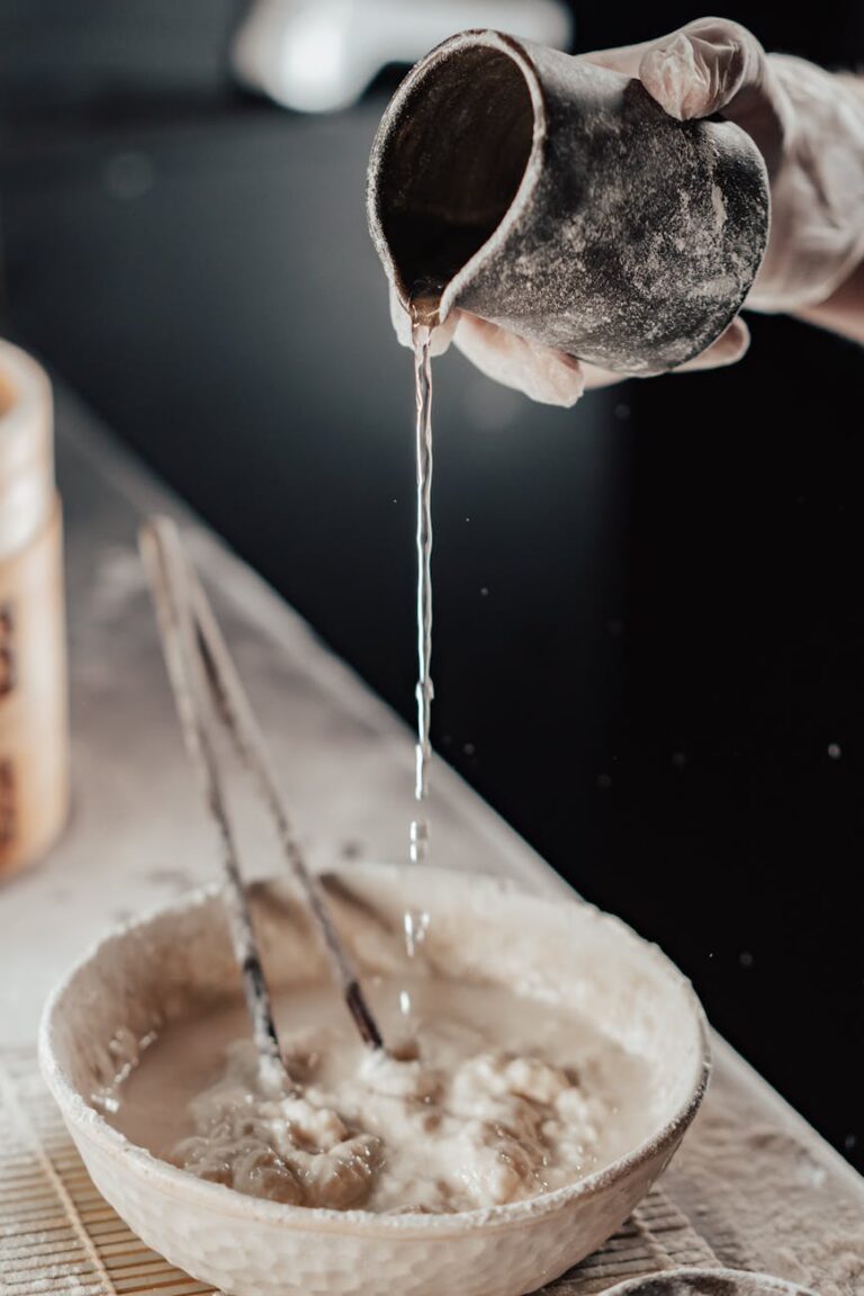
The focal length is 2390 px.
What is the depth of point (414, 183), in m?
0.58
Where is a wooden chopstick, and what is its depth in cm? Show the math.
Location: (208, 770)
Endpoints: (154, 518), (279, 1089)
Span in pixels = √((279 − 154)² + (1089 − 518)²) = 585 px
True span ≈ 17.9 cm
Distance = focal length × true span / span in pixels = 2390 × 17.9 / 585 = 73.1 cm
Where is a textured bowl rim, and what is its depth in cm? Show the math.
Location: (366, 1221)
Endpoints: (50, 1086), (702, 1097)
Span in pixels = √((702 − 50)² + (1097 − 1086)²) = 652 px
True span ≈ 15.2 cm
Distance = focal length × true span / span in pixels = 2390 × 15.2 / 652 = 55.7 cm
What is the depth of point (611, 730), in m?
0.84
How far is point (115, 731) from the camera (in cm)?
95.1
